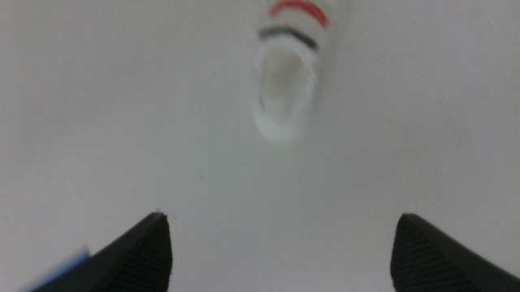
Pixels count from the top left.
[request] Relative to the claw's center line in the wrist camera, how far up or down is the shoe near (289, 79)? (Unit: cm)
[reply] In the gripper's own frame, the shoe near (289, 79)'s up/down displacement from the approach line is 2.4 centimeters up.
[request] how far left or right do the fingers have to go to be in line with the shoe near (289, 79)
(Unit: cm)
[reply] The left/right displacement of the shoe near (289, 79) relative to the tool tip is 1.6 centimeters right.
[request] How far ahead of your fingertips is the shoe near (289, 79), counting only the way the gripper faces? (Unit: cm)
[reply] The approach-axis offset between the TCP and the shoe near (289, 79) is 18.0 centimeters.
